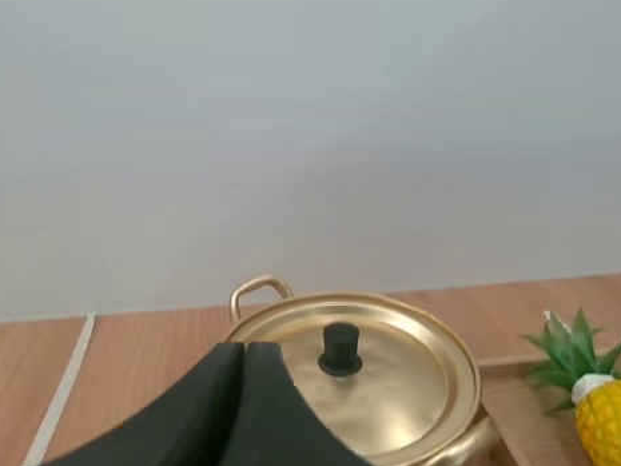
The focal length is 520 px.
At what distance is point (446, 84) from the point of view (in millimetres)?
467

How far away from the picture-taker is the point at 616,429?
0.303m

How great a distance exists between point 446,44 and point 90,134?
1.047 feet

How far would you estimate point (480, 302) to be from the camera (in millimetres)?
535

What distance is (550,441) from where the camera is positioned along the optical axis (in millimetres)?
357

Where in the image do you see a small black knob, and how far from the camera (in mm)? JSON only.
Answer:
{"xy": [341, 349], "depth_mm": 316}

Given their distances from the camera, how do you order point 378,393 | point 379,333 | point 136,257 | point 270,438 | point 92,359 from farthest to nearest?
point 136,257, point 92,359, point 379,333, point 378,393, point 270,438

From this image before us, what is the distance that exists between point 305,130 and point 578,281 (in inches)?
13.71

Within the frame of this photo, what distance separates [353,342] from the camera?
1.040 feet

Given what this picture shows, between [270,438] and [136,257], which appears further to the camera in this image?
[136,257]

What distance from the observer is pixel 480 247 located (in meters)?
0.549

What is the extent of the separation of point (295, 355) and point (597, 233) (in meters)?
0.394

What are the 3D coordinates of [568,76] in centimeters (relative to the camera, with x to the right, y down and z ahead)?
(23.7, -14.4, 47.8)

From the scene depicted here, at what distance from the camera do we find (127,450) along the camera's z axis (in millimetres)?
67

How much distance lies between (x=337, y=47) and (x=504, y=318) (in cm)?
30.1

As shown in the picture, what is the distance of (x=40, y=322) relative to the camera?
514 mm

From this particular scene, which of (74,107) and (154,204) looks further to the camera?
(154,204)

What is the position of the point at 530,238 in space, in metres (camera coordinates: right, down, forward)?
(0.234, 0.006, 0.553)
